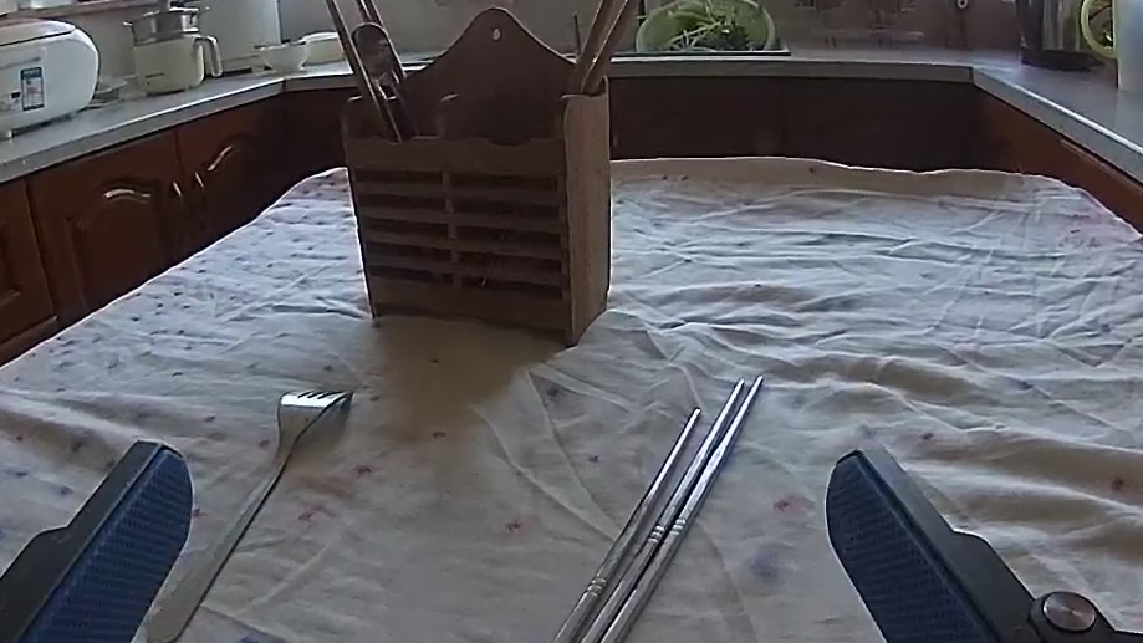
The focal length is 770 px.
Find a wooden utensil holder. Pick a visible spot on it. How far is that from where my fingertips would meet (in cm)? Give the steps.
Where the fingertips would meet: pixel (510, 437), depth ≈ 12.9 cm
Wooden utensil holder: pixel (484, 218), depth ≈ 43.2 cm
Forward = object depth − fingertip depth = 43.2 − 12.9 = 30.3 cm
Right of the fingertips ≈ -1.2 cm
Down from the fingertips ≈ -4.1 cm
Straight-line distance = √(forward² + right² + down²) = √(30.3² + (-1.2)² + (-4.1)²) = 30.6 cm
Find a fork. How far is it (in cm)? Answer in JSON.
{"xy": [304, 408], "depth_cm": 35.2}
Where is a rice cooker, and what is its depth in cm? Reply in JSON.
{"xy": [0, 77], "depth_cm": 116.8}
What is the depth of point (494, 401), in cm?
37.3
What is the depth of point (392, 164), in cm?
45.0
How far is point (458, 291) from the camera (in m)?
0.457
